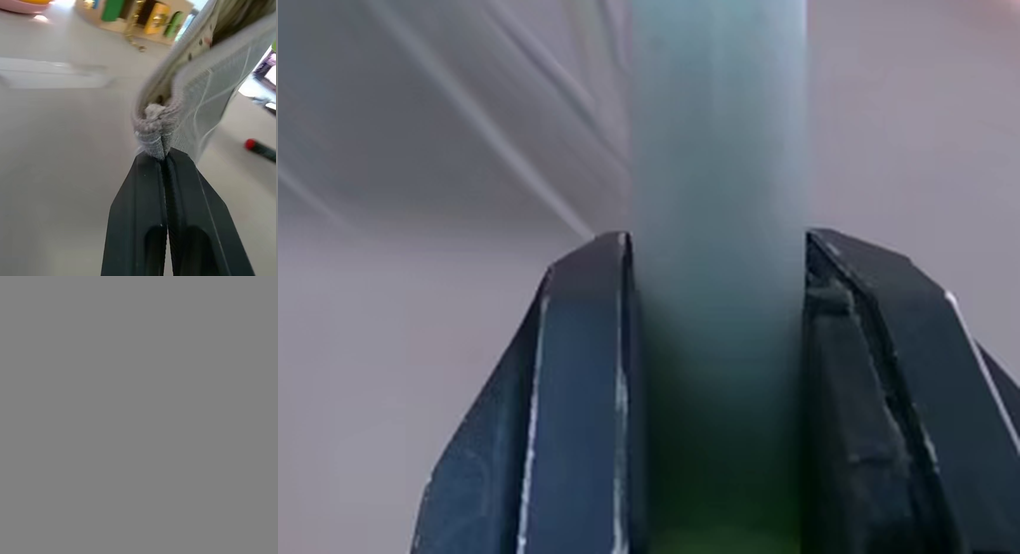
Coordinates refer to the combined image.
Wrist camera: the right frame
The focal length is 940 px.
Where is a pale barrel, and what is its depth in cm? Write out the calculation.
Pixel: (711, 81)
Endpoints: (629, 88), (806, 88)
Apparent span = 806 - 629 = 177 px
Physical span ≈ 1.5 cm
Distance = focal length * physical span / apparent span = 940 * 1.5 / 177 = 8.0 cm
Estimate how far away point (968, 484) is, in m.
0.060
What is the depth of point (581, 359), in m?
0.070
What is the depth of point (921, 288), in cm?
7.9
